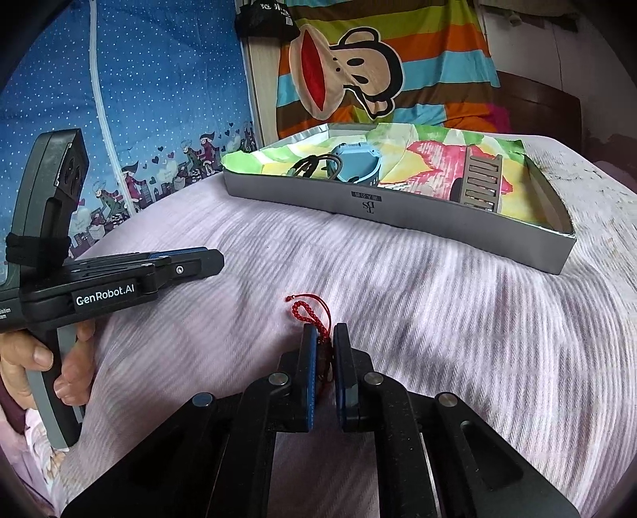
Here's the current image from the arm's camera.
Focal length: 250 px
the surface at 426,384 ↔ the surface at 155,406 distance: 126mm
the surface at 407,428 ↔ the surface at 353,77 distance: 1502mm
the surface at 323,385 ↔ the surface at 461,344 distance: 66mm
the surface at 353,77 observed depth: 1052mm
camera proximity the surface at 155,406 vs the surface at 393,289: The surface at 155,406
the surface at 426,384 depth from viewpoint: 89mm
